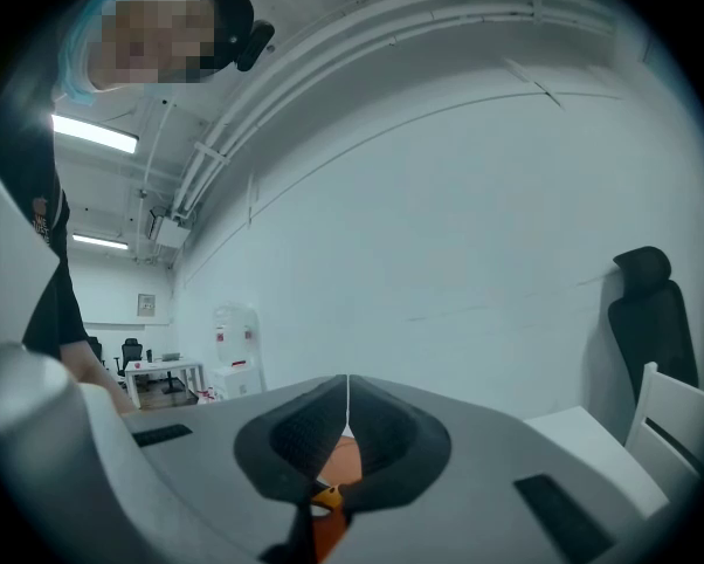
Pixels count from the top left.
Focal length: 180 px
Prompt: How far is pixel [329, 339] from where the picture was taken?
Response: 35.3 in

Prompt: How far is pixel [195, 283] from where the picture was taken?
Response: 90.0 in

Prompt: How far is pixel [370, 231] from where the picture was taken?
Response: 33.8 in

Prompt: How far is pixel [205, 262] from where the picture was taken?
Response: 82.7 in

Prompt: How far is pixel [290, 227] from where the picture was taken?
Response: 46.1 in

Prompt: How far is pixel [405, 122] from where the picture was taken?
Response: 32.7 in

